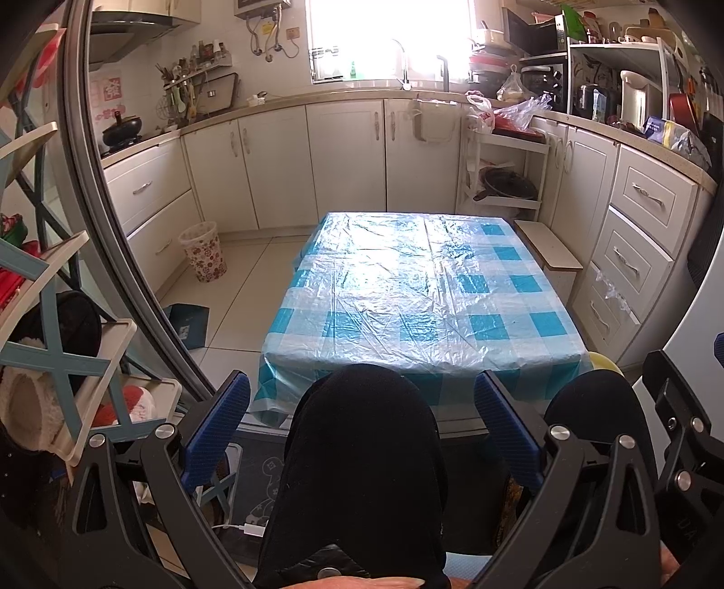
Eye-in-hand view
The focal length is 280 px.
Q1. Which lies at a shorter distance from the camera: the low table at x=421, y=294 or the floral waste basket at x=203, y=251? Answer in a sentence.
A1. The low table is nearer.

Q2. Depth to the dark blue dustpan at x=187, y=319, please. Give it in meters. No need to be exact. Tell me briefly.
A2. Roughly 1.03 meters from the viewpoint.

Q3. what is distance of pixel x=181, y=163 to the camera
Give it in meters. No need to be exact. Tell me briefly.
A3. Depth: 1.18 meters.

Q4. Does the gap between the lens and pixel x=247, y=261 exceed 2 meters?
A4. no

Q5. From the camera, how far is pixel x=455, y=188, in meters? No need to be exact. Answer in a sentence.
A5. That's 1.28 meters.

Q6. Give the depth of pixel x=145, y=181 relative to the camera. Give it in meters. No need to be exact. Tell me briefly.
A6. Maybe 0.93 meters.

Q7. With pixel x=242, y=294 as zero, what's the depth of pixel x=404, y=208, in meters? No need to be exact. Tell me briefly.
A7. 0.20 meters farther.

